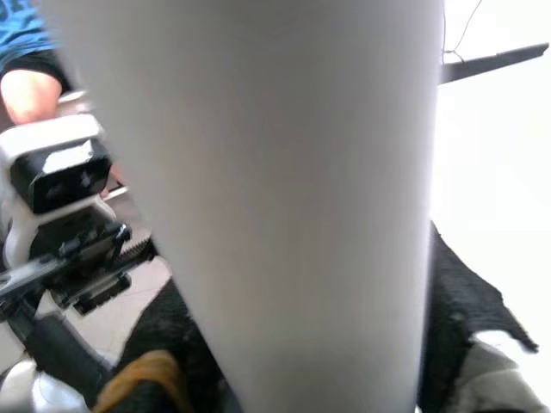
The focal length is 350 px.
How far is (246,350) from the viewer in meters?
0.056

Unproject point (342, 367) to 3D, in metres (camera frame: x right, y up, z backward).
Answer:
(0.011, -0.026, -0.055)

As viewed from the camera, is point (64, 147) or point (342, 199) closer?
point (342, 199)

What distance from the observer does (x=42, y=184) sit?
0.162 m

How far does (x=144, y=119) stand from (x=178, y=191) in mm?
10

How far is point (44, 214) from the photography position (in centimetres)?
17.9

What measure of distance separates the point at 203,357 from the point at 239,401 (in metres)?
0.013

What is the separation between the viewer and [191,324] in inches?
2.37

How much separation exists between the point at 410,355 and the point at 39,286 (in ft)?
0.658

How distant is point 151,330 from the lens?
6.0 cm

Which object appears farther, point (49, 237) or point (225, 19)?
point (49, 237)

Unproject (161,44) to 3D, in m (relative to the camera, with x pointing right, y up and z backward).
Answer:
(-0.012, 0.016, -0.036)

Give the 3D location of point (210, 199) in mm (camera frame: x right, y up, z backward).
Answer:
(-8, 0, -46)

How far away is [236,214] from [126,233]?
0.597ft

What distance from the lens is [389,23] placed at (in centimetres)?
3.8

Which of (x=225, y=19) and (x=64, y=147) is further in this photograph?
(x=64, y=147)

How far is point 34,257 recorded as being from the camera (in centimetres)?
18.9

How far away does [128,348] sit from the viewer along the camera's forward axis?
0.060m

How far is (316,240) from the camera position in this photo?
4.9cm
